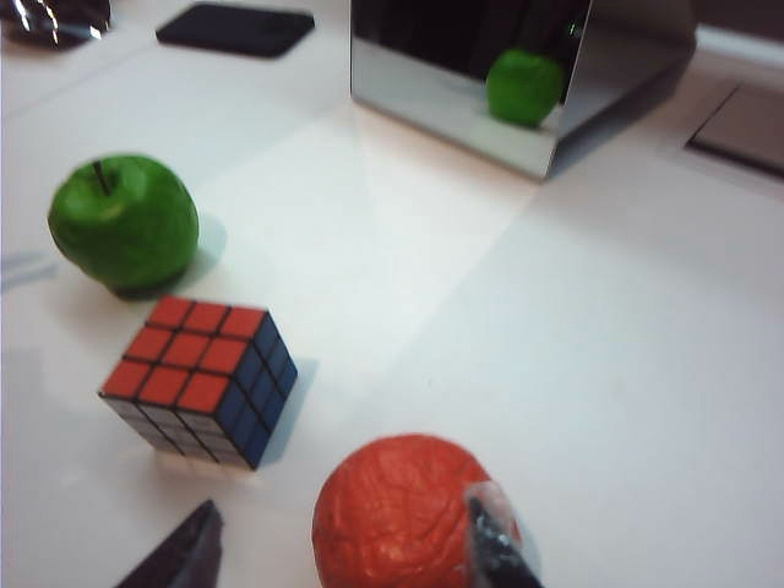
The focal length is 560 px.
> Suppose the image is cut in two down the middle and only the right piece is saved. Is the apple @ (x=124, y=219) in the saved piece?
no
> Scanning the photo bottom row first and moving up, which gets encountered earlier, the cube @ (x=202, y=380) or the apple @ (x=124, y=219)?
the cube
